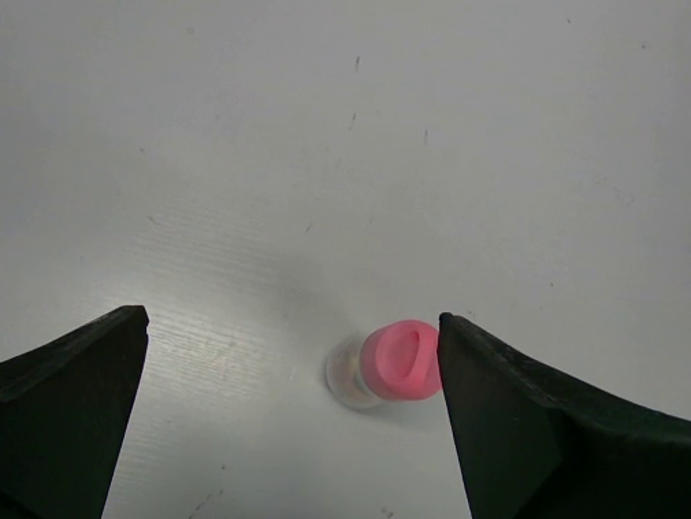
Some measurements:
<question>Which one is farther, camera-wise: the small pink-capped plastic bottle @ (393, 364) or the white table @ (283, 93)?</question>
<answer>The white table.</answer>
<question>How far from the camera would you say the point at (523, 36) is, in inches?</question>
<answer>Approx. 20.1 inches.</answer>
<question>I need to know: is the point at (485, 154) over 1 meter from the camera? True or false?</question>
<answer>False.</answer>
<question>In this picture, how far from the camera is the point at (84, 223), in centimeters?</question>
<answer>Approx. 37.4 centimeters.</answer>
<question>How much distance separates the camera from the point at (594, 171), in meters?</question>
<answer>Approx. 0.488 meters.</answer>
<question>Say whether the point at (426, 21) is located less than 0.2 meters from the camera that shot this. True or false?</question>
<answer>False.</answer>
